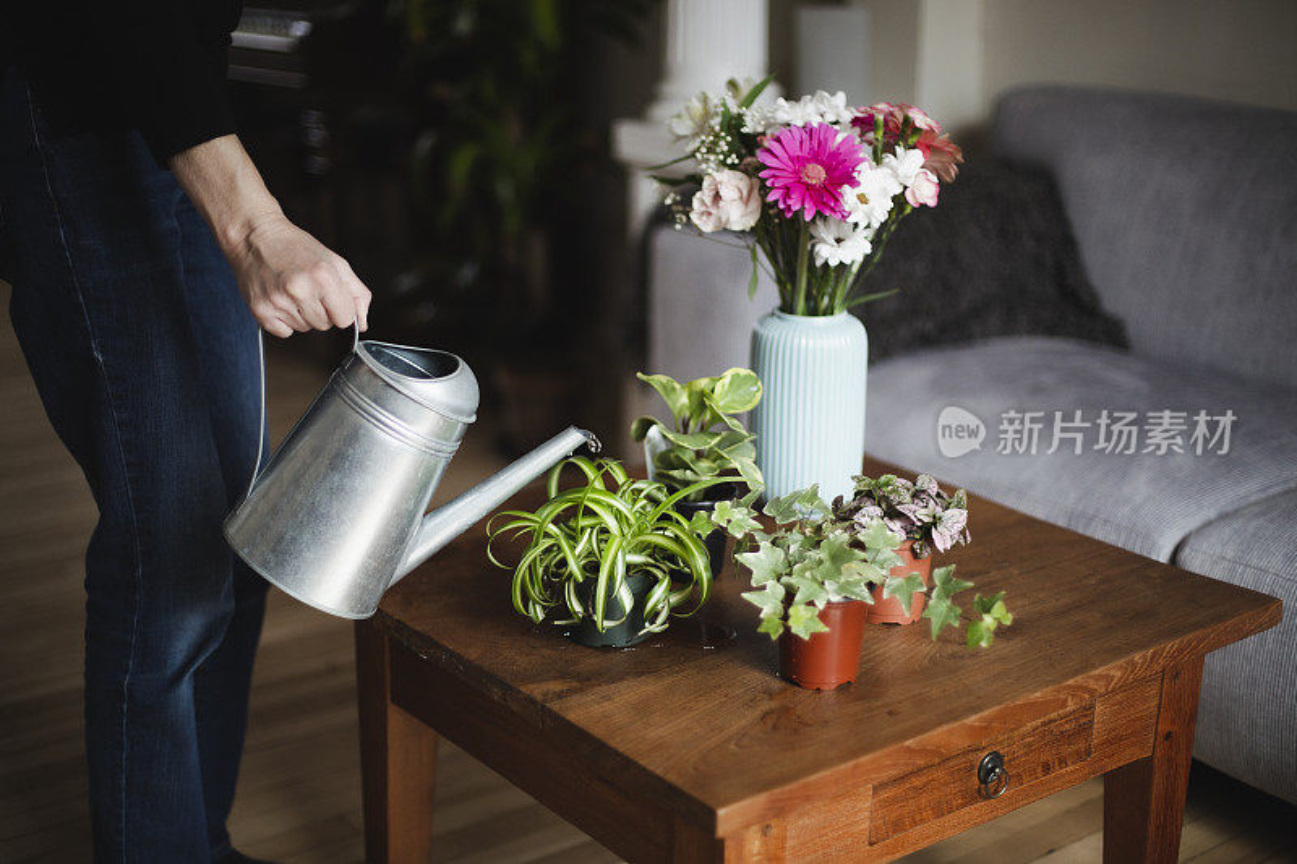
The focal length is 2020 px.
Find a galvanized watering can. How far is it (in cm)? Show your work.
Location: (372, 479)
Edges: (258, 573), (475, 394)
Span in pixels = √((475 - 258)² + (573 - 394)²) = 281 px
Real span ≈ 24.5 cm
Depth = focal length · real span / span in pixels = 2020 · 24.5 / 281 = 176.1 cm
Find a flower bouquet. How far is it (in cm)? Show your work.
Location: (809, 248)
Edges: (806, 96), (826, 495)
Span in pixels = √((826 - 806)² + (495 - 96)²) = 400 px
Real span ≈ 41.2 cm
Depth = focal length · real span / span in pixels = 2020 · 41.2 / 400 = 208.1 cm
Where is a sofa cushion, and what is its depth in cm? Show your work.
Location: (984, 266)
Edges: (864, 289), (1078, 253)
Span in pixels = √((1078 - 864)² + (289 - 253)²) = 217 px
Real span ≈ 32.7 cm
Depth = focal length · real span / span in pixels = 2020 · 32.7 / 217 = 304.4 cm
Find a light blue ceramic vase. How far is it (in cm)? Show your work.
Location: (809, 401)
Edges: (808, 485), (811, 316)
Span in pixels = √((811 - 808)² + (485 - 316)²) = 169 px
Real span ≈ 17.6 cm
Depth = focal length · real span / span in pixels = 2020 · 17.6 / 169 = 210.4 cm
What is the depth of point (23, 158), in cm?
193.0
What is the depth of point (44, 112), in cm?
191.6
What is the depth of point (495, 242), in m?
4.133
